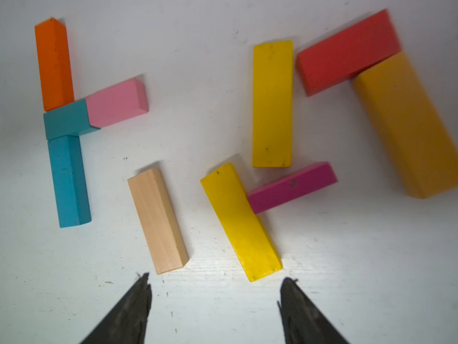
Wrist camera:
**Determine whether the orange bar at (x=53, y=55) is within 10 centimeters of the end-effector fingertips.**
no

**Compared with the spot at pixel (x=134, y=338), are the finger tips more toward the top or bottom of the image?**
top

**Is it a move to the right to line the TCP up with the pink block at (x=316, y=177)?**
yes

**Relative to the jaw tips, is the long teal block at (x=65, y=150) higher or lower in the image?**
higher

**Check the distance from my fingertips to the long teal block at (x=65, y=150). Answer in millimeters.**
207 millimeters

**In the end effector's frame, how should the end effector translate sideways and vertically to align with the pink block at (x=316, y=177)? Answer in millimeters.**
right by 68 millimeters and up by 26 millimeters

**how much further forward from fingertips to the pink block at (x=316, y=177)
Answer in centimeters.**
6.0 centimeters

